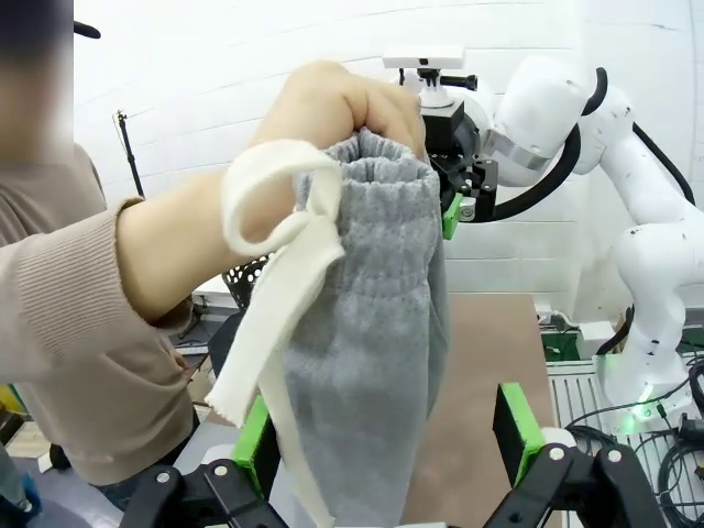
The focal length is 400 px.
1. For point column 519, row 19 and point column 336, row 296, which is farther from the camera? Answer in a sentence.
Of the two, point column 519, row 19 and point column 336, row 296, the farther is point column 519, row 19.
2. For point column 528, row 507 and point column 135, row 114, which is farther from the camera? Answer in a sentence.
Of the two, point column 528, row 507 and point column 135, row 114, the farther is point column 135, row 114.
3. For point column 457, row 425 and point column 573, row 328, which is farther from the camera? Answer in a sentence.
Of the two, point column 457, row 425 and point column 573, row 328, the farther is point column 573, row 328.
4. Estimate the camera's range to point column 57, row 499. Answer in a sentence.
The depth of point column 57, row 499 is 1.3 m.
5. Work out how far point column 457, row 425 is from point column 573, row 328. Answer in a sentence.
Measured in 3D, the distance from point column 457, row 425 to point column 573, row 328 is 1.4 m.
6. In the actual world, point column 57, row 499 is how far from point column 519, row 19? Answer in a sentence.
The distance of point column 57, row 499 from point column 519, row 19 is about 3.0 m.
7. how far point column 135, row 114 from point column 528, row 507
Answer in a sentence.
The 3D distance between point column 135, row 114 and point column 528, row 507 comes to 2.4 m.
